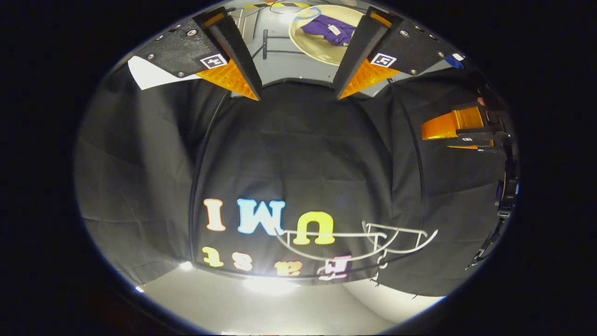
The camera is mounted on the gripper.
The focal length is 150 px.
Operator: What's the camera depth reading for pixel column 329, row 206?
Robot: approximately 40.2 inches
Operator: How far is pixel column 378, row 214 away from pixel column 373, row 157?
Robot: approximately 20.4 inches
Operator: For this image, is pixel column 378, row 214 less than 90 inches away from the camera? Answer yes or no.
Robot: yes
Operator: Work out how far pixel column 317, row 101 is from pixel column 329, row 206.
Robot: approximately 36.1 inches
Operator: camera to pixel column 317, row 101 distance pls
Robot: approximately 42.5 inches
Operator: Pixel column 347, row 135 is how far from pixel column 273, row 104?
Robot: approximately 24.9 inches
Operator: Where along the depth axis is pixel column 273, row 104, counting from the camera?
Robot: approximately 42.7 inches
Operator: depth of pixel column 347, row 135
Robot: approximately 41.6 inches
